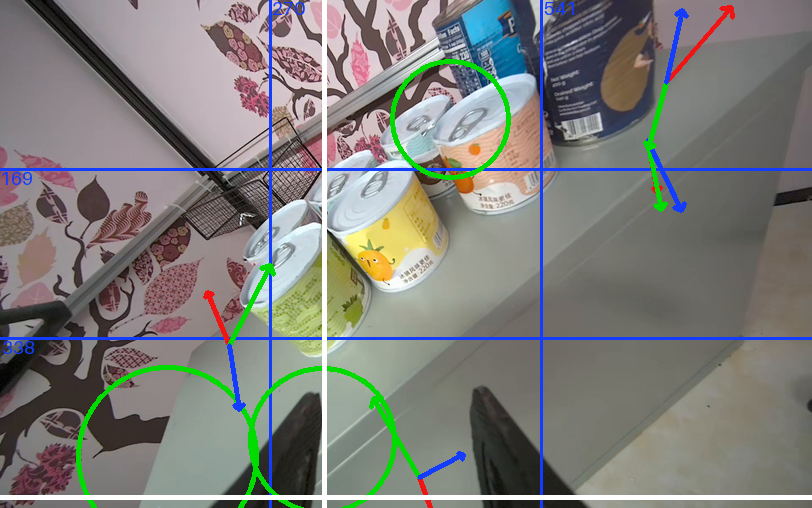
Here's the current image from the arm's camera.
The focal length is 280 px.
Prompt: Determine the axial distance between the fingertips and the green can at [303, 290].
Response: 8.7cm

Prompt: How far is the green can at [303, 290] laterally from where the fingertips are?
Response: 5.6cm to the left

